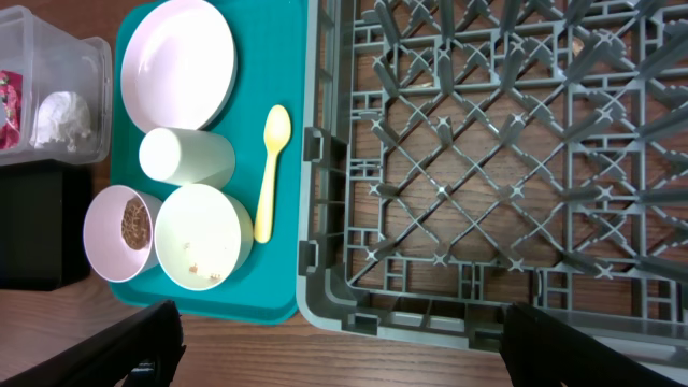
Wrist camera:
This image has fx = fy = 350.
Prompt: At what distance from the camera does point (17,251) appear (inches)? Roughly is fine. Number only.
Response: 22

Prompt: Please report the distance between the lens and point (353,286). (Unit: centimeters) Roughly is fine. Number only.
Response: 36

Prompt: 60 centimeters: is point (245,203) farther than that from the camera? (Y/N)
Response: N

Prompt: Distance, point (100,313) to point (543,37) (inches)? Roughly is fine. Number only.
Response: 26

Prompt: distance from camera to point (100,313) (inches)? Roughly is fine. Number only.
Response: 20

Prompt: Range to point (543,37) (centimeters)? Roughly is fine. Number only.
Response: 32

